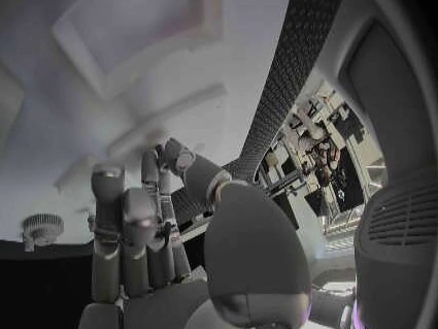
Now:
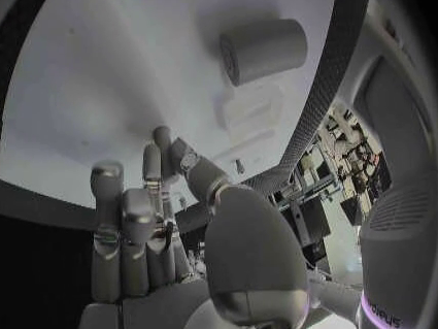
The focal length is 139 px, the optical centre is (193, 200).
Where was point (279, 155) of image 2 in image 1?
[239, 142]
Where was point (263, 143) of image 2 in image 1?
[205, 116]
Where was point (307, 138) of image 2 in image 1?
[279, 120]
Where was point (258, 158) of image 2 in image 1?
[202, 145]
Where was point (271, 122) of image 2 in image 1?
[214, 64]
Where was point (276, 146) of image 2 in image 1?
[233, 126]
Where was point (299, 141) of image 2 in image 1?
[267, 123]
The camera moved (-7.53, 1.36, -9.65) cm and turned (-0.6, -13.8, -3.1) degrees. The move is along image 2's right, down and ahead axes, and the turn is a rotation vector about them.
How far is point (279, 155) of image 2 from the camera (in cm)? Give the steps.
Same point in image 1: (239, 142)
Lens distortion: too large to triangulate
Depth by eye ≈ 27.5 cm
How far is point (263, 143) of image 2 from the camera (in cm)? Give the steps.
Same point in image 1: (205, 116)
Lens distortion: too large to triangulate
Depth by eye ≈ 21.0 cm
